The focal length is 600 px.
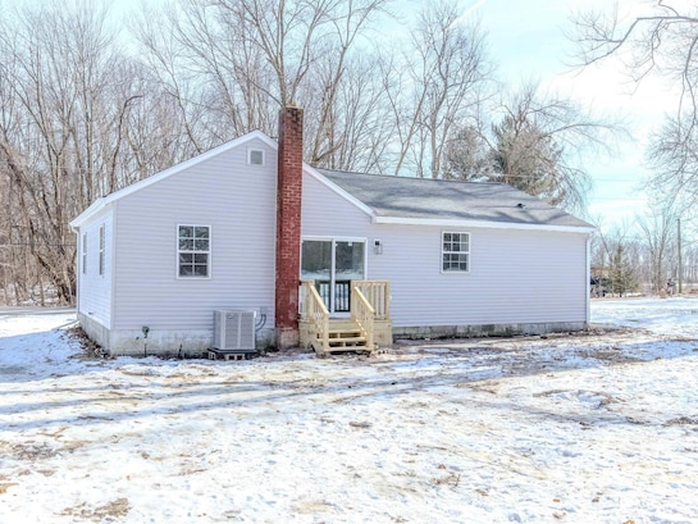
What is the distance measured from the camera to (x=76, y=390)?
303 inches

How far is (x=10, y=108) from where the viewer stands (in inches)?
1103

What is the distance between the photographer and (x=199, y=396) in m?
7.43

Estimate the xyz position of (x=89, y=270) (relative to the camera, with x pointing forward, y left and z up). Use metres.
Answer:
(13.59, 5.96, -0.21)

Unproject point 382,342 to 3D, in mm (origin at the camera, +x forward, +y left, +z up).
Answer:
(12145, -664, -1621)

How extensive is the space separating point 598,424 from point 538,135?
2835 cm

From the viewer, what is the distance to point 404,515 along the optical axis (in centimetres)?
380

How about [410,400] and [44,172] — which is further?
[44,172]

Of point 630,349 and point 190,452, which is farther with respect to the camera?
point 630,349

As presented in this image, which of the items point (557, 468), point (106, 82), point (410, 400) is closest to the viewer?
point (557, 468)

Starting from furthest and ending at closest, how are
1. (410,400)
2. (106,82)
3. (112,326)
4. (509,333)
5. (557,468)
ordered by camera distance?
(106,82) > (509,333) > (112,326) > (410,400) > (557,468)

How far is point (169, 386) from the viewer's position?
8120mm

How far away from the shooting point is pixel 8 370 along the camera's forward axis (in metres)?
9.17

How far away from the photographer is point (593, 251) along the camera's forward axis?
2067 inches

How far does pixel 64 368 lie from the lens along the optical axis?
9.38m

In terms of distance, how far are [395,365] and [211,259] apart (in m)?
3.96

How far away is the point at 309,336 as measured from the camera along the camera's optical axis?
11.5 metres

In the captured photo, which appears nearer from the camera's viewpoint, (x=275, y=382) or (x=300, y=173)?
(x=275, y=382)

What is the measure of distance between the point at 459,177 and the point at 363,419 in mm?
27203

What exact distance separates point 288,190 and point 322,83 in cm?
1923

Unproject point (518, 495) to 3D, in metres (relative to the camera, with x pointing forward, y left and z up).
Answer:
(4.20, -1.16, -1.60)

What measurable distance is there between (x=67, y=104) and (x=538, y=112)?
24.0m

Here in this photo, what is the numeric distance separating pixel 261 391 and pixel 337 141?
79.9 ft
